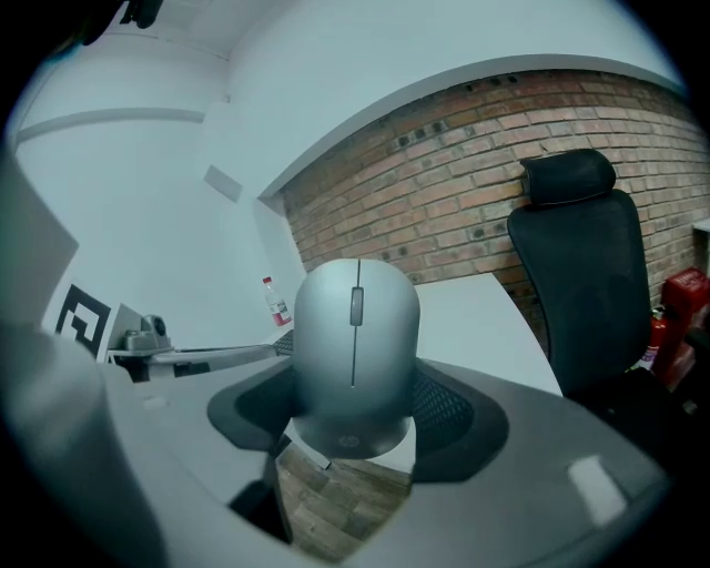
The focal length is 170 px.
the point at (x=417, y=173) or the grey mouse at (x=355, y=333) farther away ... point at (x=417, y=173)
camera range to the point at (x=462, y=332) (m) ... 0.298
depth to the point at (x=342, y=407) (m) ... 0.067
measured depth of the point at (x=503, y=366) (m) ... 0.183
